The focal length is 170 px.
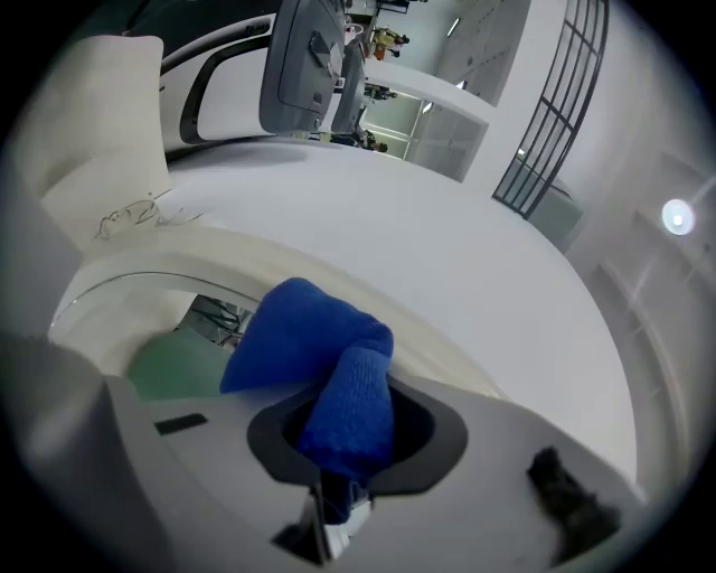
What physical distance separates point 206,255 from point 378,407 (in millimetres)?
177

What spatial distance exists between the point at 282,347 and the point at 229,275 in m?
0.084

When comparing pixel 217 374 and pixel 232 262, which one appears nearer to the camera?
pixel 232 262

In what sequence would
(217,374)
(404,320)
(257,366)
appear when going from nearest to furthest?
(257,366) < (404,320) < (217,374)

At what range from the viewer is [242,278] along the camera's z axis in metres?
0.124

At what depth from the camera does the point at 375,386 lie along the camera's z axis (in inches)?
2.90

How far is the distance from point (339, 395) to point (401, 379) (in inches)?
1.43

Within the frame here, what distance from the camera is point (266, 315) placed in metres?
0.103

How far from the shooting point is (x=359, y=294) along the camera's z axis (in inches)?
5.11

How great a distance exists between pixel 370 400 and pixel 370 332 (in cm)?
4.1

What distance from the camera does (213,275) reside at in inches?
5.03

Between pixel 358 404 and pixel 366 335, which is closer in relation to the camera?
pixel 358 404

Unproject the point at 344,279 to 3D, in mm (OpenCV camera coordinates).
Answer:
(-13, -5, 137)

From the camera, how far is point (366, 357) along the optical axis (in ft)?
0.288

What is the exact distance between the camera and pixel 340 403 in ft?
0.212

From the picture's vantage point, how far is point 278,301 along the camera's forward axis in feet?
0.348

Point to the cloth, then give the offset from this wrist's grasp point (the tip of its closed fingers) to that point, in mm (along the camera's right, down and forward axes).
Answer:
(320,357), offset (-18, -8, -6)

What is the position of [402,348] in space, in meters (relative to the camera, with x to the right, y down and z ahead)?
(0.028, 0.042, 0.107)
